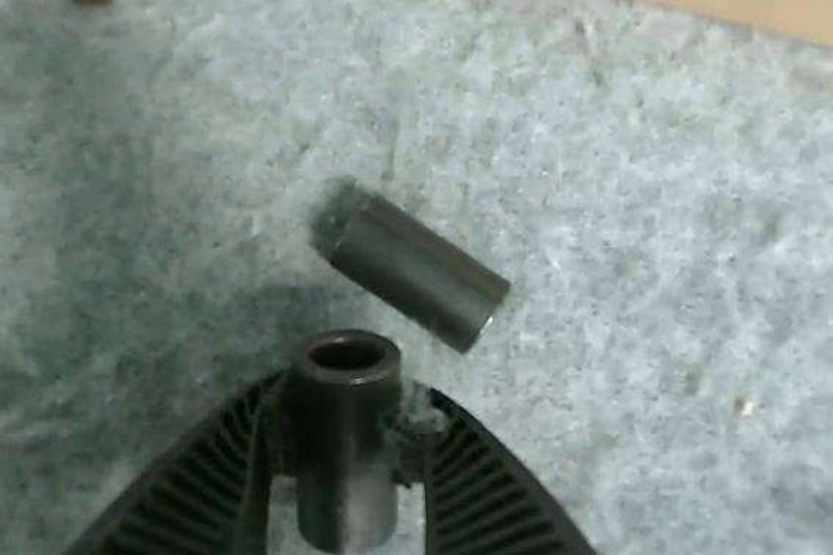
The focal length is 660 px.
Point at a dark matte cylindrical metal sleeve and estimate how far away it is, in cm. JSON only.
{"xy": [401, 260], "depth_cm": 12.6}
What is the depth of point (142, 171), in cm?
14.1
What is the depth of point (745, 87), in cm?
15.7
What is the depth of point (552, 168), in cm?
14.8
